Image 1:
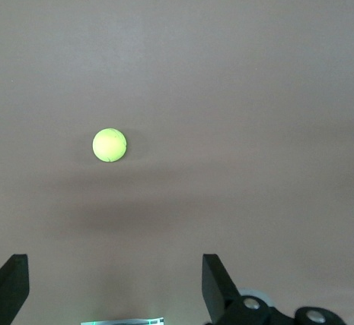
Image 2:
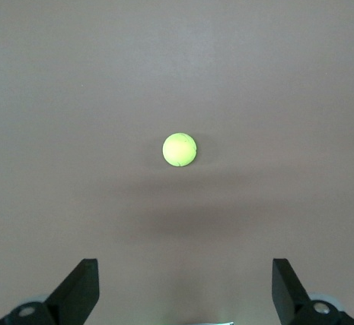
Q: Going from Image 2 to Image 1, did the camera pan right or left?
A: right
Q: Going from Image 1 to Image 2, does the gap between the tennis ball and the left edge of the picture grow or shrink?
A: grow
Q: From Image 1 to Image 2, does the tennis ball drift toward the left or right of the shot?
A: right
